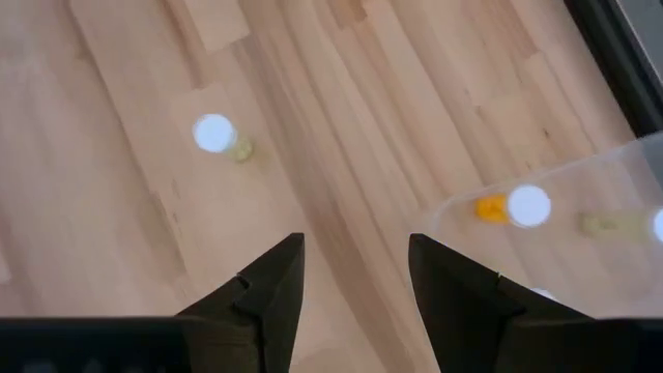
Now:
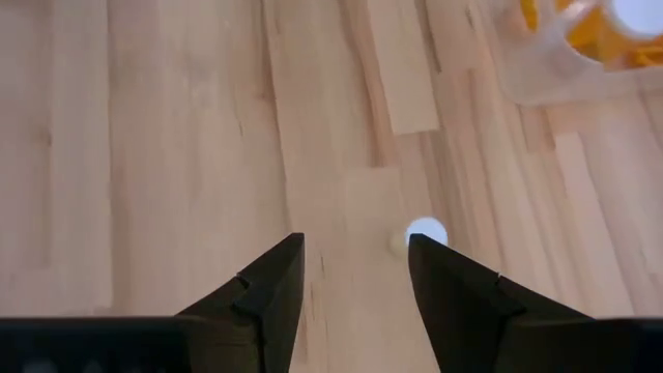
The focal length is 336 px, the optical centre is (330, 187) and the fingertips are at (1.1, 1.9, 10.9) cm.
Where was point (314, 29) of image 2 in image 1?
out of view
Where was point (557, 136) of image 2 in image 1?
[366, 3]
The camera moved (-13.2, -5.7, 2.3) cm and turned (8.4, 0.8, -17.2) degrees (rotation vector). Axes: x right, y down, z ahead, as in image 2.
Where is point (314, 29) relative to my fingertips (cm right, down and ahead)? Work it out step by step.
Match in image 1: out of view, so can't triangulate
Depth by eye ≈ 30.5 cm
Right of the camera = (x − centre x) × depth ÷ focal length = (314 − 330) × 30.5 ÷ 336 = -1.5 cm
Down from the camera = (y − centre y) × depth ÷ focal length = (29 − 187) × 30.5 ÷ 336 = -14.3 cm
Offset = (right, down, depth) − fingertips = (-1.5, -14.3, 30.5) − (1.1, 1.9, 10.9) = (-2.6, -16.2, 19.6) cm
Is that point where the fingertips would close? no
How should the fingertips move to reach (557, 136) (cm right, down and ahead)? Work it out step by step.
Match in image 1: (366, 3)
Lens distortion: small
Corrected for the turn = (366, 3) rotated by (-8.4, -0.8, 17.2) degrees = (402, 79)
Shift in x = 402 − 557 = -155 px
Pixels from centre = 402 − 330 = 72 px
Depth = (focal length × move right − pixels from centre × move ahead) ÷ shift = (336 × (-13.2) − 72 × 2.3) ÷ (-155) = (-4435.2 − 165.6) ÷ (-155) = -4600.8 ÷ (-155) = 29.7 cm
Right of the camera ≈ 20.4 cm
Down from the camera ≈ -4.6 cm
Offset = (right, down, depth) − fingertips = (20.4, -4.6, 29.7) − (1.1, 1.9, 10.9) = (19.3, -6.5, 18.8) cm
Is that point where the fingertips would close? no
